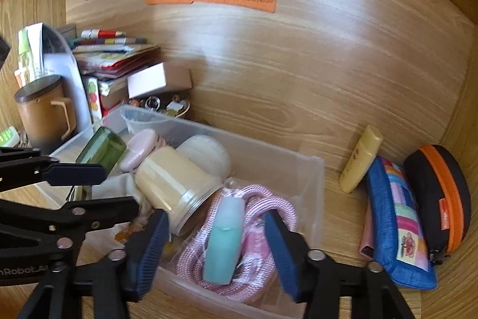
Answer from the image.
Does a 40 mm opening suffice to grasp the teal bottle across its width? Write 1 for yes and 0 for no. 1
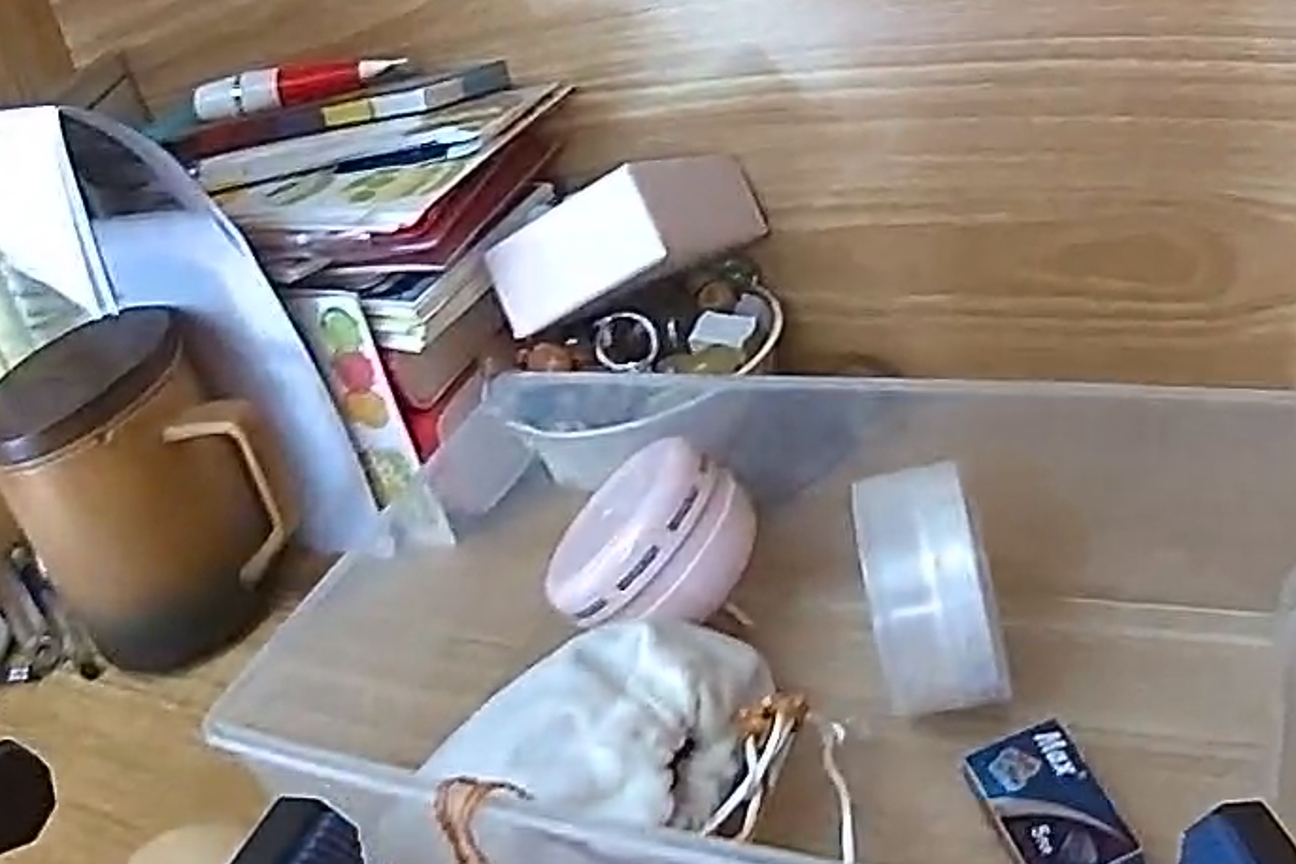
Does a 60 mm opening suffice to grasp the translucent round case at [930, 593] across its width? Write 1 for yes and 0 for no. 1
